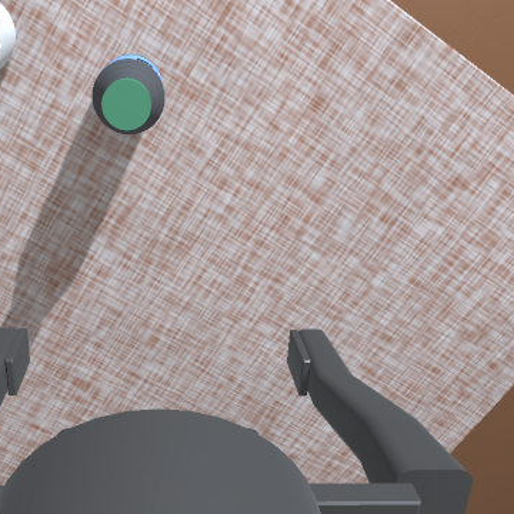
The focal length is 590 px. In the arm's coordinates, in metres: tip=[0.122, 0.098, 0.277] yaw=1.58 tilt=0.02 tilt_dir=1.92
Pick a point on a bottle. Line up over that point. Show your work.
Bottle: at (129, 94)
Going straight down, the gripper lands at: (153, 146)
Gap right in the picture ≈ -0.015 m
Gap up in the picture ≈ 0.056 m
Picture right, in the arm's axes = (cos(yaw), sin(yaw)) = (cos(1.58), sin(1.58)) = (-0.009, 1.000)
Picture up, in the arm's axes = (-sin(yaw), cos(yaw)) = (-1.000, -0.009)
Move = gap right × picture right + gap up × picture up = -0.015 × (-0.009, 1.000) + 0.056 × (-1.000, -0.009) = (-0.056, -0.016) m
New position = tip + move = (0.122, 0.098) + (-0.056, -0.016) = (0.066, 0.082) m
Length of the move = √((-0.056)² + (-0.016)²) = 0.058 m
Lined up before moving (within 0.02 m)? 0.058 ≥ 0.02, so no
